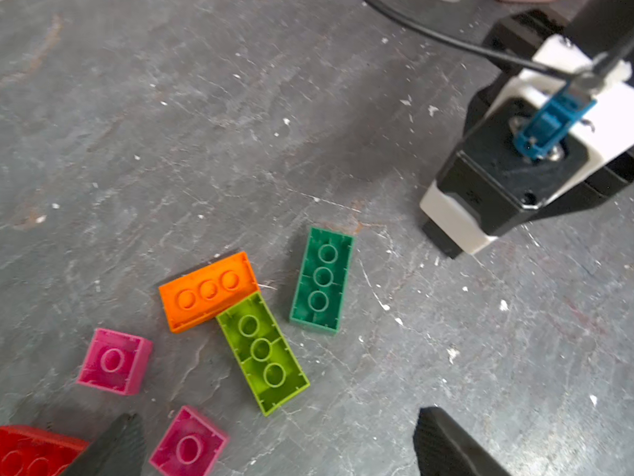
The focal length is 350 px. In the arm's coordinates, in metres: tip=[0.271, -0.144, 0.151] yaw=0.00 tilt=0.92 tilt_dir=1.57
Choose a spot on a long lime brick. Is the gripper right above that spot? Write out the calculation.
Long lime brick: at (276, 378)
Spot straight below the gripper: (282, 425)
Error right in the picture ≈ -0.003 m
Error up in the picture ≈ 0.025 m
Picture right, in the arm's axes = (cos(yaw), sin(yaw)) = (cos(0.00), sin(0.00)) = (1.000, 0.000)
Picture up, in the arm's axes = (-sin(yaw), cos(yaw)) = (0.000, 1.000)
Move = error right × picture right + error up × picture up = -0.003 × (1.000, 0.000) + 0.025 × (0.000, 1.000) = (-0.003, 0.025) m
New position = tip + move = (0.271, -0.144) + (-0.003, 0.025) = (0.268, -0.119) m
Length of the move = √((-0.003)² + 0.025²) = 0.025 m
Lined up (within 0.02 m)? 0.025 ≥ 0.02, so no
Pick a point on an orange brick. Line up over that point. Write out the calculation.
Orange brick: at (220, 285)
Spot straight below the gripper: (282, 425)
Error right in the picture ≈ -0.043 m
Error up in the picture ≈ 0.084 m
Picture right, in the arm's axes = (cos(yaw), sin(yaw)) = (cos(0.00), sin(0.00)) = (1.000, 0.000)
Picture up, in the arm's axes = (-sin(yaw), cos(yaw)) = (0.000, 1.000)
Move = error right × picture right + error up × picture up = -0.043 × (1.000, 0.000) + 0.084 × (0.000, 1.000) = (-0.043, 0.084) m
New position = tip + move = (0.271, -0.144) + (-0.043, 0.084) = (0.228, -0.060) m
Length of the move = √((-0.043)² + 0.084²) = 0.094 m
Lined up before moving (within 0.02 m)? 0.094 ≥ 0.02, so no
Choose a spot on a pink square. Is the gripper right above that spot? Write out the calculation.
Pink square: at (119, 352)
Spot straight below the gripper: (282, 425)
Error right in the picture ≈ -0.101 m
Error up in the picture ≈ 0.039 m
Picture right, in the arm's axes = (cos(yaw), sin(yaw)) = (cos(0.00), sin(0.00)) = (1.000, 0.000)
Picture up, in the arm's axes = (-sin(yaw), cos(yaw)) = (0.000, 1.000)
Move = error right × picture right + error up × picture up = -0.101 × (1.000, 0.000) + 0.039 × (0.000, 1.000) = (-0.101, 0.039) m
New position = tip + move = (0.271, -0.144) + (-0.101, 0.039) = (0.170, -0.105) m
Length of the move = √((-0.101)² + 0.039²) = 0.108 m
Lined up (within 0.02 m)? 0.108 ≥ 0.02, so no
